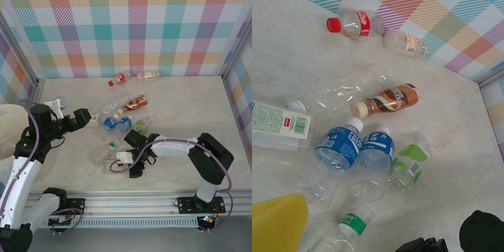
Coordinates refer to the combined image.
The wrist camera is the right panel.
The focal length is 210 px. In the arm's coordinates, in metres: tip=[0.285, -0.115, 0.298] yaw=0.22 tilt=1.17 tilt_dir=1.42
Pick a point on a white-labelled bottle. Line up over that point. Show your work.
White-labelled bottle: pixel (274, 123)
Going straight down, the gripper lands at: (272, 241)
Offset right in the picture ≈ -0.053 m
Offset up in the picture ≈ 0.129 m
Picture right, in the arm's axes = (cos(yaw), sin(yaw)) = (cos(0.22), sin(0.22)) = (0.976, 0.218)
Picture up, in the arm's axes = (-sin(yaw), cos(yaw)) = (-0.218, 0.976)
Move = offset right · picture right + offset up · picture up = -0.053 · (0.976, 0.218) + 0.129 · (-0.218, 0.976) = (-0.080, 0.114) m
Target = tip + move = (0.285, -0.115) + (-0.080, 0.114) = (0.205, -0.001) m
Length of the move = √((-0.080)² + 0.114²) = 0.139 m
Already lined up (within 0.02 m)? 0.139 ≥ 0.02, so no
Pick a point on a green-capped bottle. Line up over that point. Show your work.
Green-capped bottle: pixel (351, 225)
Going straight down, the gripper lands at: (272, 241)
Offset right in the picture ≈ 0.087 m
Offset up in the picture ≈ 0.021 m
Picture right, in the arm's axes = (cos(yaw), sin(yaw)) = (cos(0.22), sin(0.22)) = (0.976, 0.218)
Picture up, in the arm's axes = (-sin(yaw), cos(yaw)) = (-0.218, 0.976)
Move = offset right · picture right + offset up · picture up = 0.087 · (0.976, 0.218) + 0.021 · (-0.218, 0.976) = (0.080, 0.039) m
Target = tip + move = (0.285, -0.115) + (0.080, 0.039) = (0.365, -0.076) m
Length of the move = √(0.080² + 0.039²) = 0.089 m
Already lined up (within 0.02 m)? 0.089 ≥ 0.02, so no
